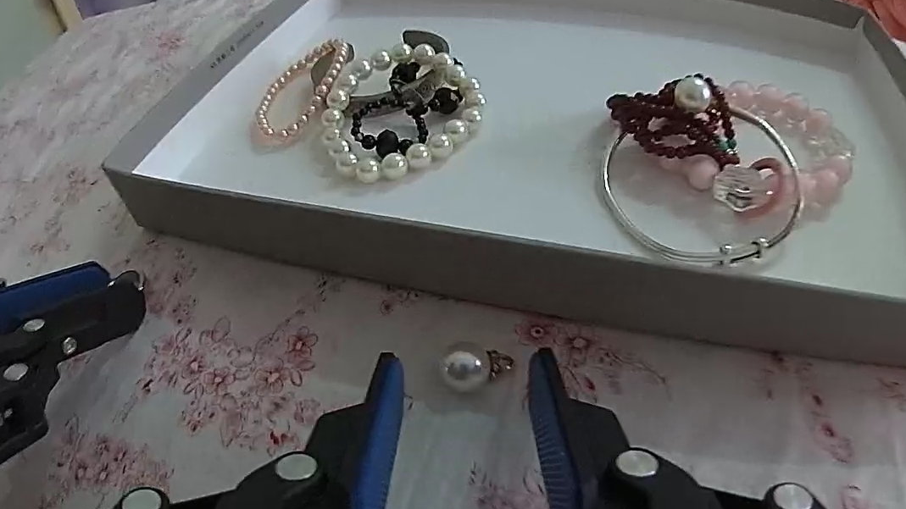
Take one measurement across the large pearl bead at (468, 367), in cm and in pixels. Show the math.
Real span ≈ 1.3 cm
Opposite edges: (439, 367), (491, 367)
Span in pixels = 491 − 439 = 52 px
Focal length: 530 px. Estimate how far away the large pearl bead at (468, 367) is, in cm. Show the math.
Depth = focal length × real span ÷ span in pixels = 530 × 1.3 ÷ 52 = 13.2 cm
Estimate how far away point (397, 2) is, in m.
0.294
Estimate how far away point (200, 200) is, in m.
0.153
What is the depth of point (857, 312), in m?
0.103
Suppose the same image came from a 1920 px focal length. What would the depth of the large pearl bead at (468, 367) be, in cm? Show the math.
Depth = focal length × real span ÷ span in pixels = 1920 × 1.3 ÷ 52 = 48.0 cm
